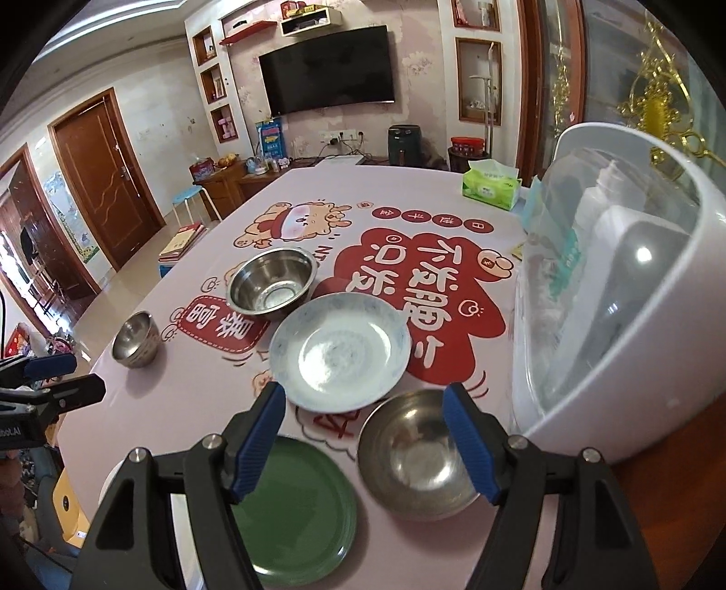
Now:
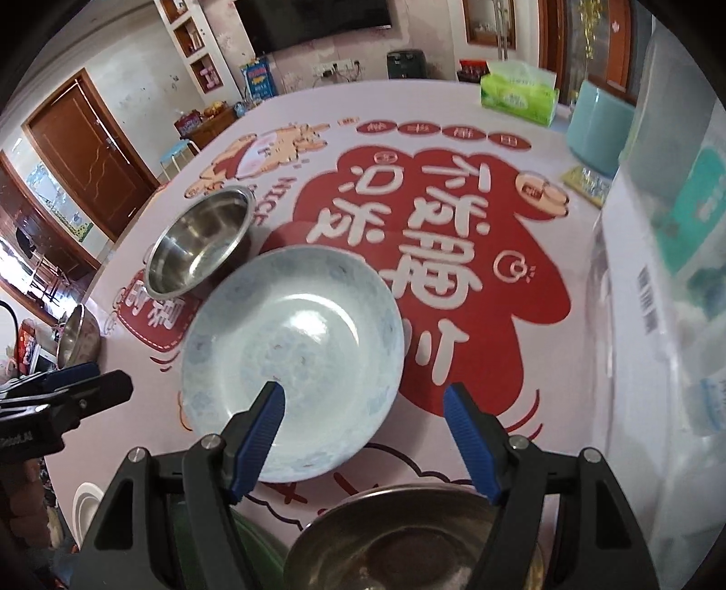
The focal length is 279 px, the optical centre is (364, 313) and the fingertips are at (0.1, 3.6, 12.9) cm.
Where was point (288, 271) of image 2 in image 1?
[339, 306]
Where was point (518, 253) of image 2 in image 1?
[473, 301]
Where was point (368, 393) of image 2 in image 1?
[389, 369]
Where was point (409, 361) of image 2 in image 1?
[411, 356]
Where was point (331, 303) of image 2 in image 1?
[366, 324]
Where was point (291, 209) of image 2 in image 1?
[331, 269]
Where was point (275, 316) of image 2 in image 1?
[331, 331]
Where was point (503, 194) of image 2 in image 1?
[469, 265]
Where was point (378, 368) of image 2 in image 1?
[395, 356]
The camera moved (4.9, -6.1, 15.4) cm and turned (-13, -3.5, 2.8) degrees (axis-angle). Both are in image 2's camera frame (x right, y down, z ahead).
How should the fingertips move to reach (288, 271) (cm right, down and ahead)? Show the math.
Same point in image 1: (339, 306)
Lens distortion: small
With the camera's turn undone = (339, 306) rotated by (13, 3.5, -2.8) degrees = (354, 242)
Shift in x = 354 - 288 = 66 px
Pixels from centre = 354 - 364 = -10 px
Depth = (focal length * move right - pixels from centre * move ahead) / shift = (279 * 4.9 - (-10) * 15.4) / 66 = (1367.1 - (-154)) / 66 = 1521.1 / 66 = 23.0 cm
Right of the camera ~ -6.5 cm
Down from the camera ~ -3.6 cm
From the fingertips = (right, down, depth) - fingertips = (-6.5, -3.6, 23.0) - (0.1, 3.6, 12.9) = (-6.6, -7.2, 10.1) cm
Between the fingers? no
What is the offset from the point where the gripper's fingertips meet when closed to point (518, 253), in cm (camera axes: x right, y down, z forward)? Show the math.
Same point in image 1: (473, 301)
Lens distortion: too large to triangulate
Estimated depth ~ 20.8 cm
Right of the camera ~ 13.1 cm
Down from the camera ~ -5.1 cm
From the fingertips = (right, down, depth) - fingertips = (13.1, -5.1, 20.8) - (0.1, 3.6, 12.9) = (13.0, -8.7, 7.9) cm
Between the fingers? no
